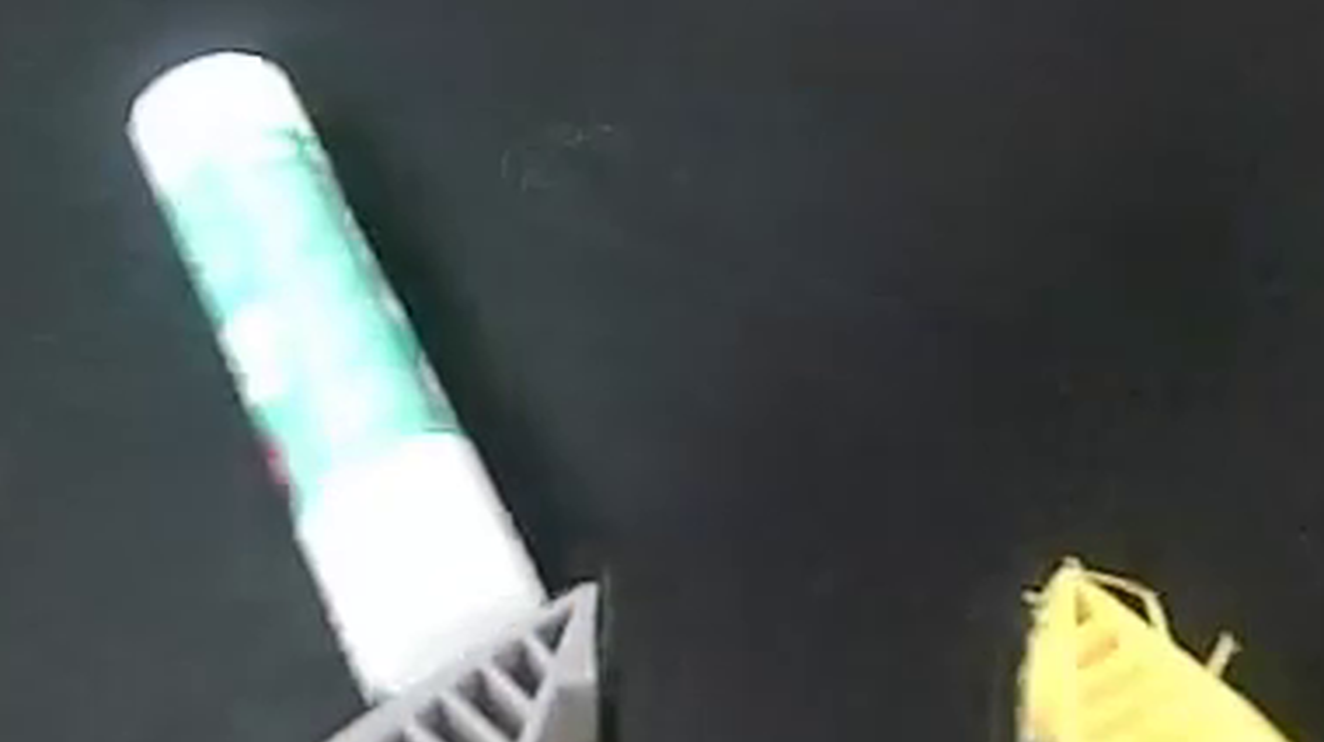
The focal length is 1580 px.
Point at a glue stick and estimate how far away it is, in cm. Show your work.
Location: (318, 371)
Opposite edges: (242, 400), (409, 323)
Apparent size = √((409 − 242)² + (400 − 323)²) = 184 px
Real size ≈ 2.0 cm
Distance = focal length × real size ÷ apparent size = 1580 × 2.0 ÷ 184 = 17.2 cm
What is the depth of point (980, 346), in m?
0.18
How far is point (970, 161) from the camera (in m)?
0.19
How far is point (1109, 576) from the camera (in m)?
0.17
